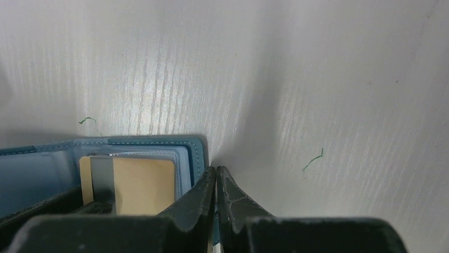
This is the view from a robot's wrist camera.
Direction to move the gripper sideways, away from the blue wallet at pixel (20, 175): right.
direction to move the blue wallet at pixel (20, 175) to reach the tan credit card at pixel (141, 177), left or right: right
